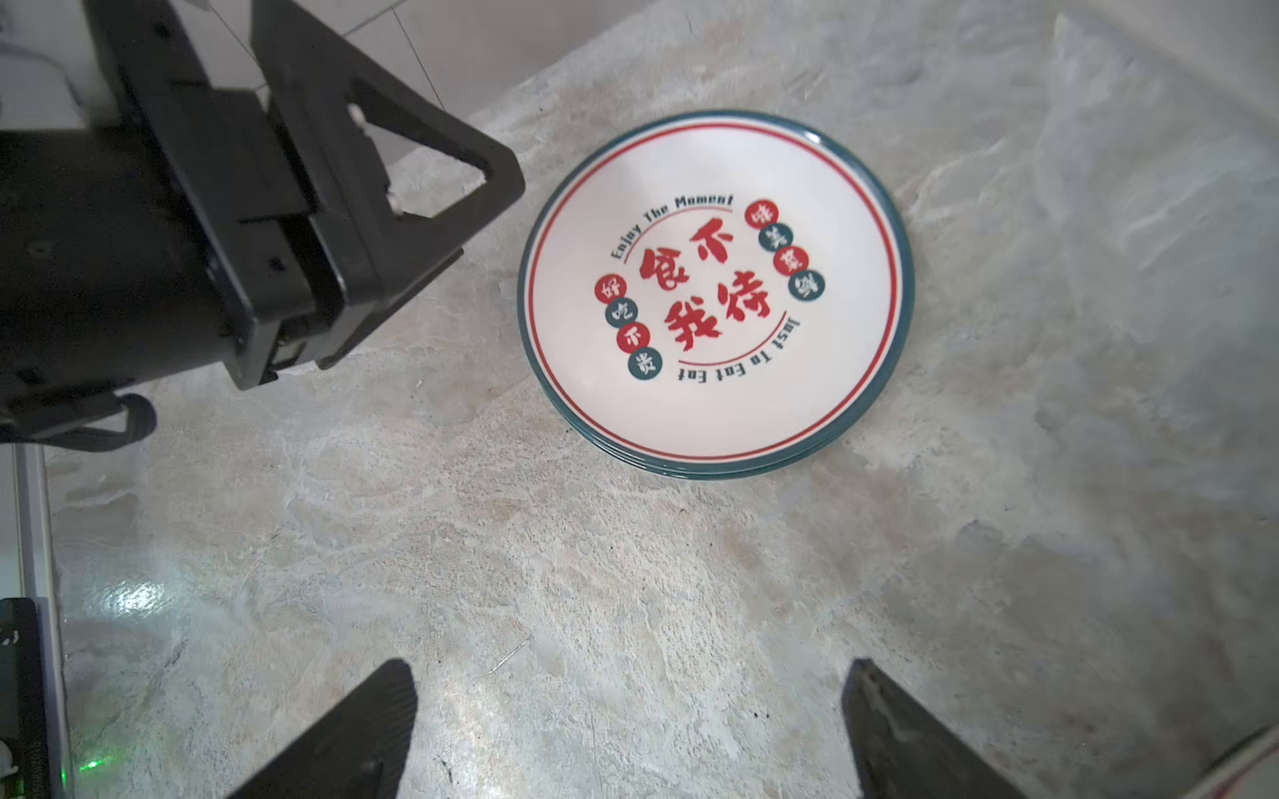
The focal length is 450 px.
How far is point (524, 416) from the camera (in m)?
0.26
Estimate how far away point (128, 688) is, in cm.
24.9
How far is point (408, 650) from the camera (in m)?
0.23
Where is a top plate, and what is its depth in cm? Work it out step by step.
Position in the image: (717, 278)
Endpoints: (521, 294), (912, 294)
Size in the image = 912 - 521 = 391 px
Physical size ≈ 19.8 cm
Depth = focal length * physical size / size in the image = 450 * 19.8 / 391 = 22.8 cm
